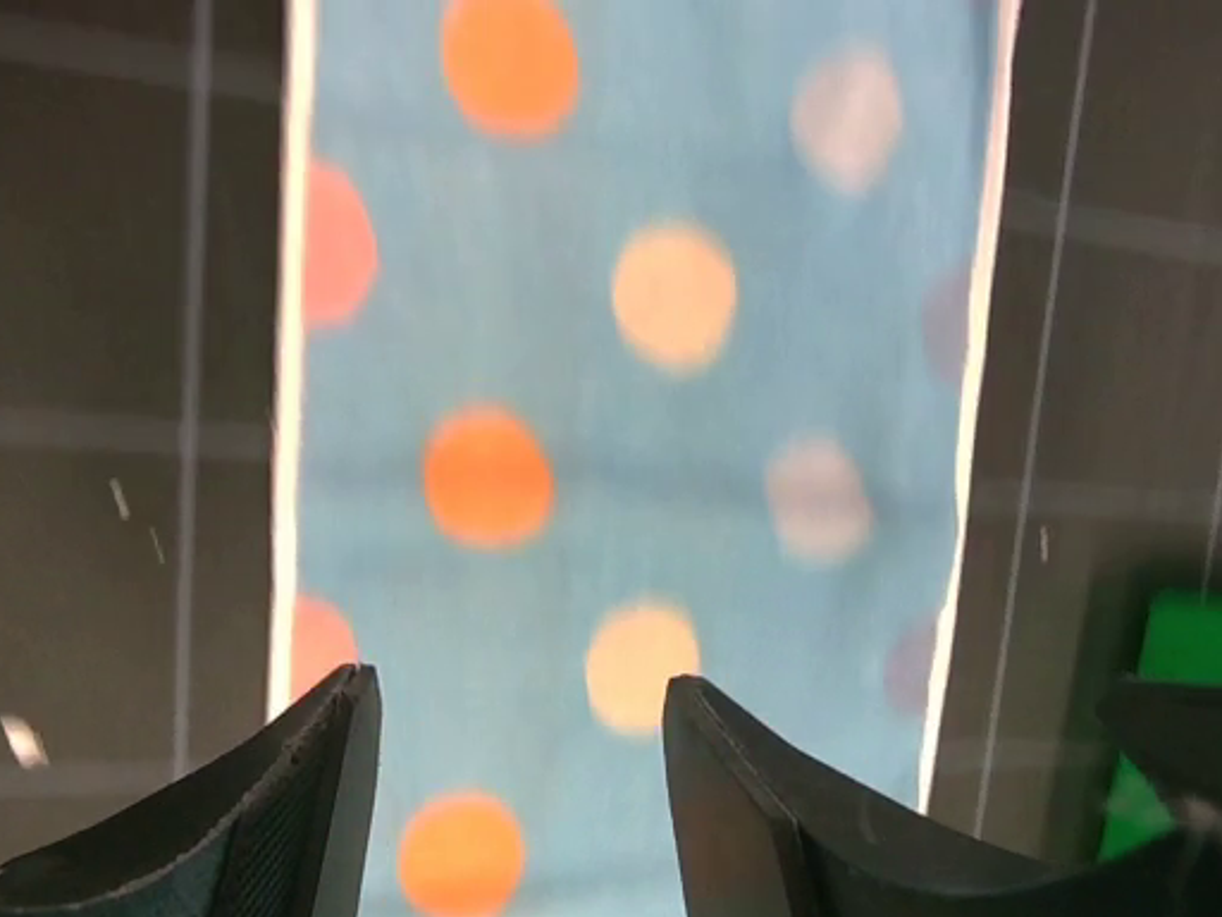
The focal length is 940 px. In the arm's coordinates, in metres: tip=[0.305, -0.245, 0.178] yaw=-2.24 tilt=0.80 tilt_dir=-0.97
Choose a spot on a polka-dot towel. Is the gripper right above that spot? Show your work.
Polka-dot towel: at (631, 256)
Where the gripper would land: (378, 575)
Gap right in the picture ≈ 0.086 m
Gap up in the picture ≈ 0.105 m
Picture right, in the arm's axes = (cos(yaw), sin(yaw)) = (cos(-2.24), sin(-2.24)) = (-0.620, -0.784)
Picture up, in the arm's axes = (-sin(yaw), cos(yaw)) = (0.784, -0.620)
Move = gap right * picture right + gap up * picture up = 0.086 * (-0.620, -0.784) + 0.105 * (0.784, -0.620) = (0.029, -0.133) m
Target = tip + move = (0.305, -0.245) + (0.029, -0.133) = (0.334, -0.378) m
Length of the move = sqrt(0.029^2 + (-0.133)^2) = 0.136 m
Lined up (within 0.02 m)? 0.136 >= 0.02, so no
